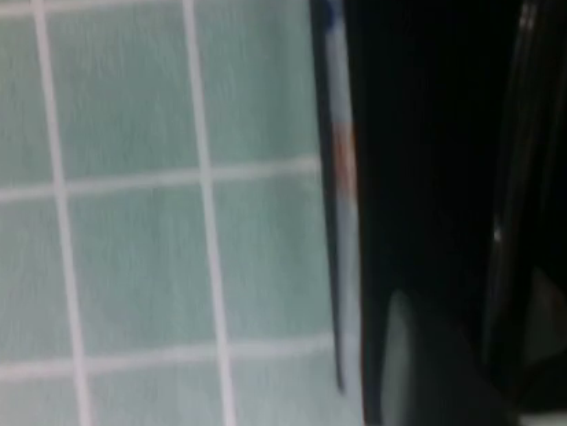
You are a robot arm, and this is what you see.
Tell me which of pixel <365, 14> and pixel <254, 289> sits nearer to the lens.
pixel <365, 14>
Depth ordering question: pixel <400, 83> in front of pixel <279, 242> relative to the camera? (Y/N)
Y
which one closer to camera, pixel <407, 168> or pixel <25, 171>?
pixel <407, 168>
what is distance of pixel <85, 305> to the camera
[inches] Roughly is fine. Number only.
9
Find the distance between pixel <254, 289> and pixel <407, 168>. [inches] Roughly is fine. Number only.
2
